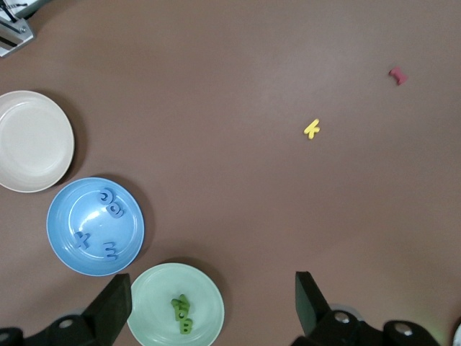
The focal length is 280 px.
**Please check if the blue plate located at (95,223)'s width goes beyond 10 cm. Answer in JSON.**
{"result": true}

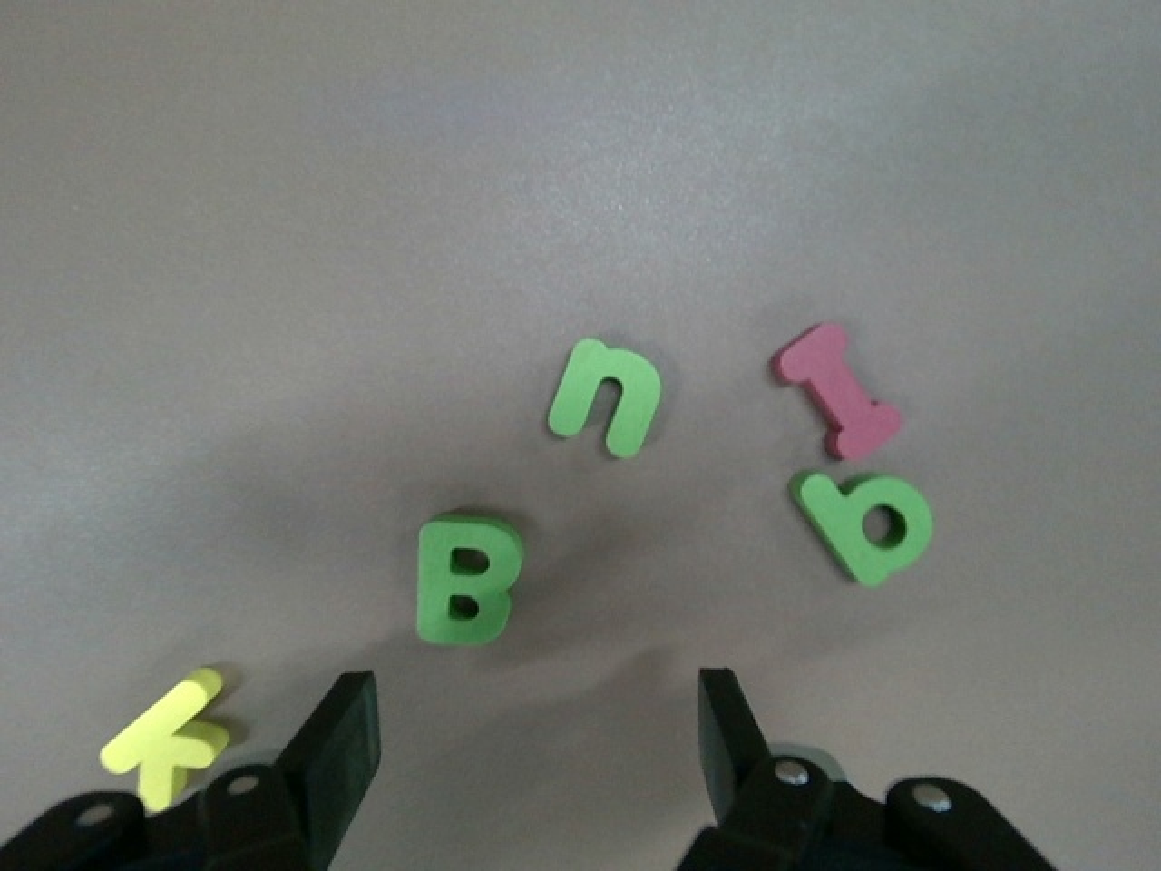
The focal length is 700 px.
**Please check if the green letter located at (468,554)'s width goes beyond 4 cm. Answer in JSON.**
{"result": false}

